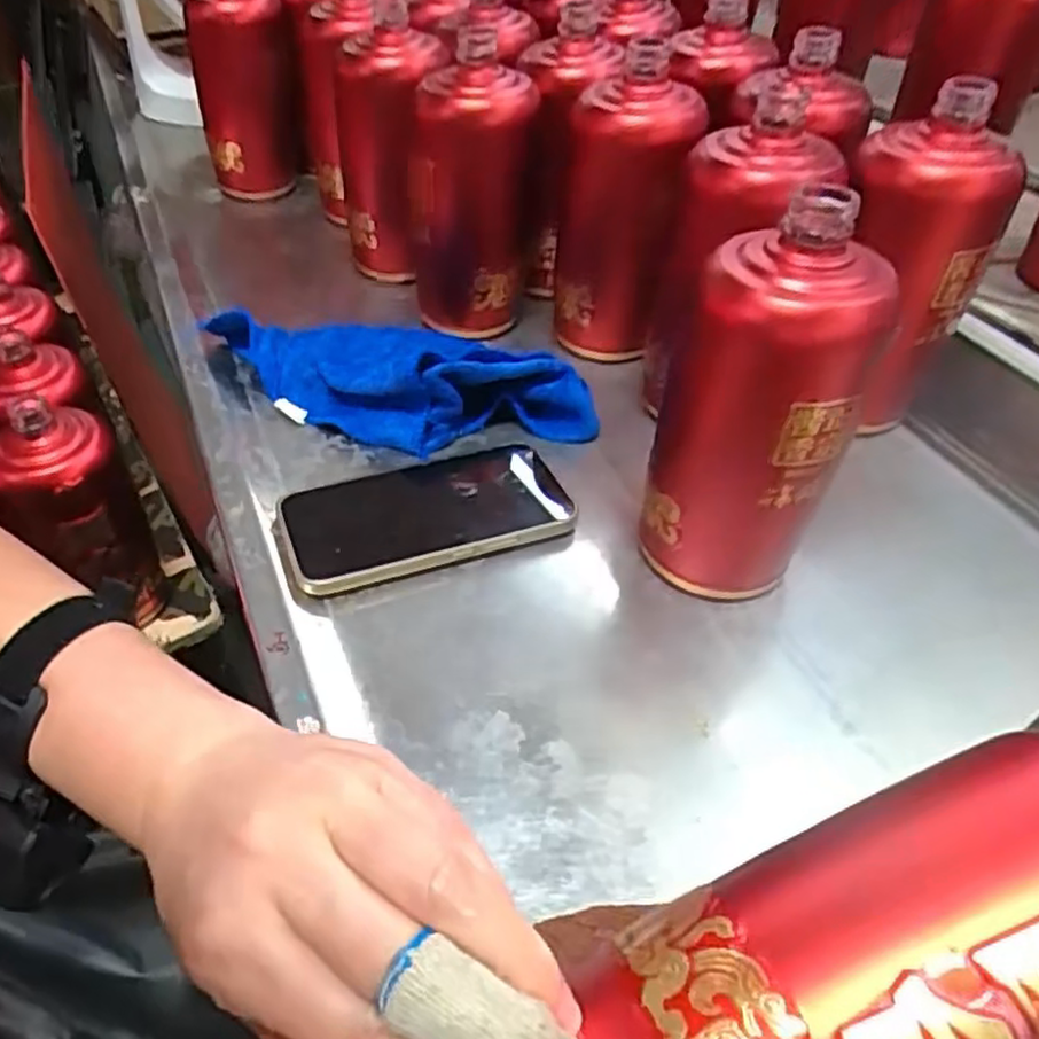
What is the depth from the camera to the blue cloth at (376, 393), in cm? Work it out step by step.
Edge pixels: (202, 329), (597, 410)
True size across the line of sight ≈ 26.0 cm
Size in the image = √((597 - 202)² + (410 - 329)²) = 403 px
Focal length ≈ 810 px
Distance from the camera = focal length · true size / size in the image = 810 · 26.0 / 403 = 52.3 cm
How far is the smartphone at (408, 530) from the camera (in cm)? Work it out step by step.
Edge pixels: (282, 551), (558, 483)
True size across the line of sight ≈ 15.9 cm
Size in the image = √((558 - 282)² + (551 - 483)²) = 284 px
Distance from the camera = focal length · true size / size in the image = 810 · 15.9 / 284 = 45.3 cm
